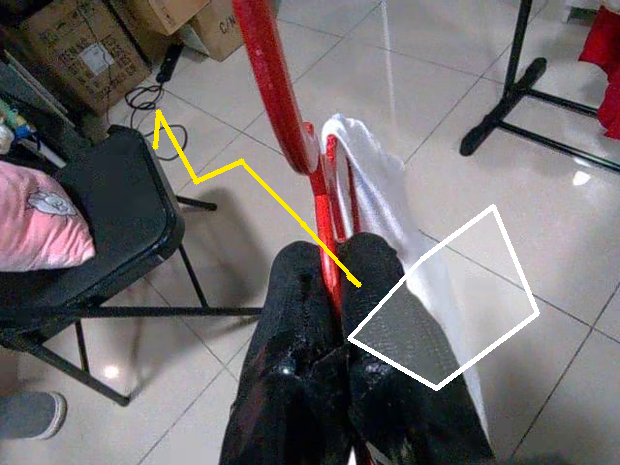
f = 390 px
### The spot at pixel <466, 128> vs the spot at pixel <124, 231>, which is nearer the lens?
spot at pixel <124, 231>

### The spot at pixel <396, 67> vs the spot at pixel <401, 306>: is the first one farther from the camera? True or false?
True.

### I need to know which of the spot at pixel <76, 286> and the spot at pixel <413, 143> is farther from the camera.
spot at pixel <413, 143>

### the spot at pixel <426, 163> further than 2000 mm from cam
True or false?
False.

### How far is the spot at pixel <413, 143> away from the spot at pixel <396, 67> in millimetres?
337

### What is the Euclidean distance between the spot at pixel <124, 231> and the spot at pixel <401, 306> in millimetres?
765

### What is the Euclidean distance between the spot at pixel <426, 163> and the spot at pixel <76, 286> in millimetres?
850

